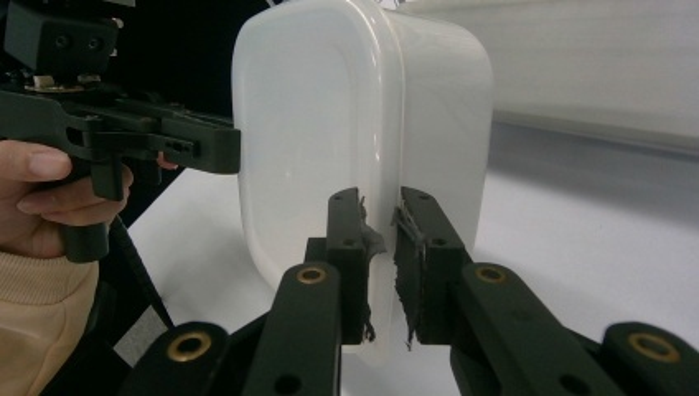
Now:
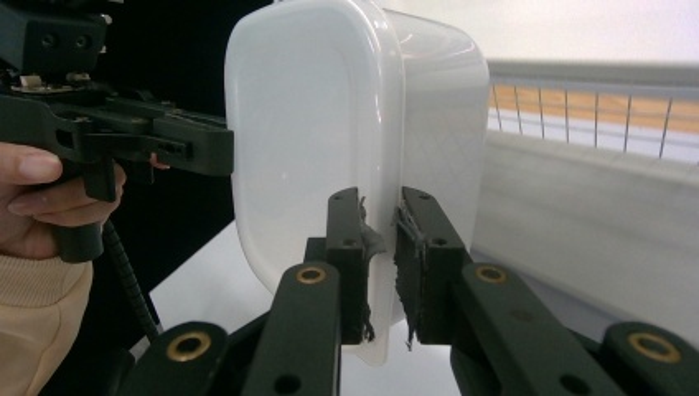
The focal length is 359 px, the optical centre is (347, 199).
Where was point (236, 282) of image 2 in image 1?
[207, 202]
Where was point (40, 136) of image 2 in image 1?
moved
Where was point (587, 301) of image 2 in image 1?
[572, 129]
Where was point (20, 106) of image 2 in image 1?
moved
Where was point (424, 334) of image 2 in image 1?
on the gripper
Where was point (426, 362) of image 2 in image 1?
hidden
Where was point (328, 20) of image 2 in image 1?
moved
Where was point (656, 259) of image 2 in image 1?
[650, 68]
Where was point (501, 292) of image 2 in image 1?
on the gripper
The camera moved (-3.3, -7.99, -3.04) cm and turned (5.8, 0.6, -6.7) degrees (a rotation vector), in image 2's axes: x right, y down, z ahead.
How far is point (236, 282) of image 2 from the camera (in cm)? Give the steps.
Same point in image 1: (207, 202)
Lens distortion: small
With the camera's turn undone = (207, 202) rotated by (-5.8, -0.6, 6.7) degrees = (201, 222)
Disparity in y = 222 − 282 = -60 px
Pixels from centre = 222 − 199 = 23 px
Depth = (focal length × move down − pixels from centre × move ahead) / disparity = (359 × (-7.99) − 23 × (-3.04)) / (-60) = (-2868.41 − (-69.92)) / (-60) = -2798.49 / (-60) = 46.6 cm
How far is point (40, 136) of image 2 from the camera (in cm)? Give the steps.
Same point in image 1: it moved, so can't triangulate
Depth ≈ 17.4 cm
